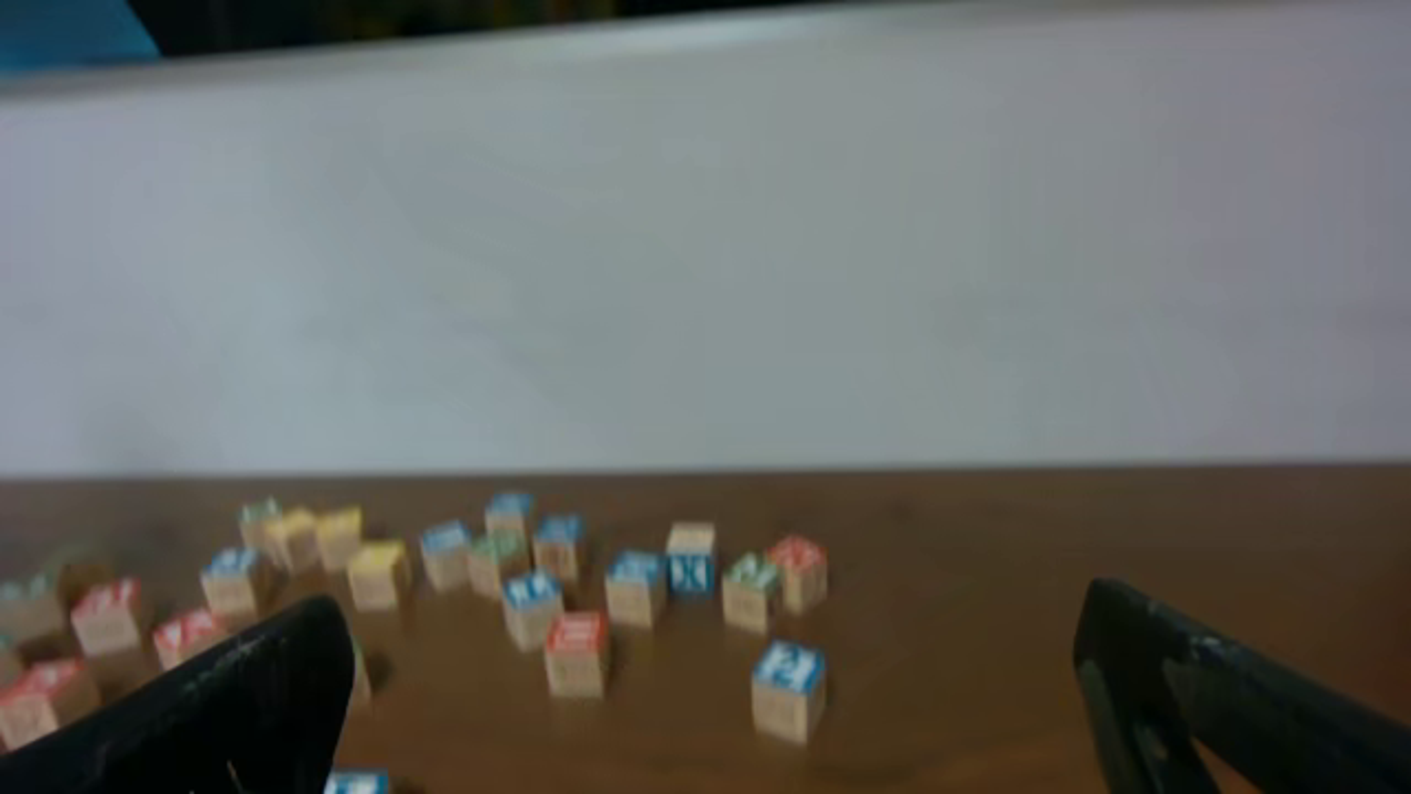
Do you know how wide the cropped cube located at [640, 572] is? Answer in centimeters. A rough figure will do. 4
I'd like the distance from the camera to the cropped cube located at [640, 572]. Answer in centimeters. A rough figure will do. 45
